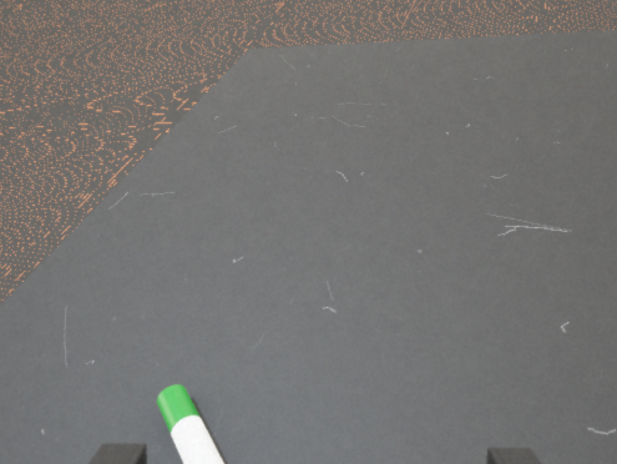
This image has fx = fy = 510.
Seen from the camera, the battery at 191,438 lies at a depth of 0.22 m.
The range from the camera to the spot at 419,422 is 0.22 m.
By my estimate, the spot at 426,243 is 0.31 m from the camera.
The actual distance between the battery at 191,438 and the spot at 148,292 is close to 0.12 m.
